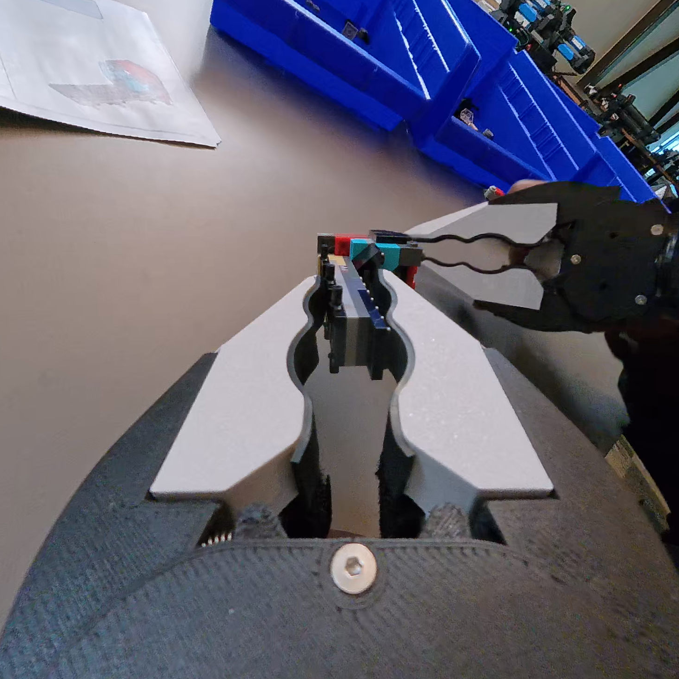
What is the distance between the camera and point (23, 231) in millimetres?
149

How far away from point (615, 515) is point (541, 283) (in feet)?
0.674

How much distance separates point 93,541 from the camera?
0.199 ft

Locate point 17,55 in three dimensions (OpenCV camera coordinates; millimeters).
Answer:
(-157, -141, 180)

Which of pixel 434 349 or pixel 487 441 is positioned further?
pixel 434 349

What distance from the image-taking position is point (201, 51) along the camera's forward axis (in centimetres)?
27.2

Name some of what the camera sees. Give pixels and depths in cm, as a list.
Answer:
- partly built lego model [358, 280]: 13.5 cm

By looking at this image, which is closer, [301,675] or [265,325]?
[301,675]

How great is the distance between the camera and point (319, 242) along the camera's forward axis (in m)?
0.169

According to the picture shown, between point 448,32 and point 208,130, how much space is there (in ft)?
0.871

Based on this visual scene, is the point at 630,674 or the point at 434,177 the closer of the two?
the point at 630,674

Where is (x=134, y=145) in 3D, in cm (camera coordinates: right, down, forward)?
(-10.9, -10.5, 19.7)

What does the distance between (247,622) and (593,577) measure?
4.7 centimetres

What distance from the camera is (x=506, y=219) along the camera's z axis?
229 mm

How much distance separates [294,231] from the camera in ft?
0.762

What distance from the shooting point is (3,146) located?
16.1cm

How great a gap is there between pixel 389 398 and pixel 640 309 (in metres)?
0.157

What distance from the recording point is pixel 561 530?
0.059 metres
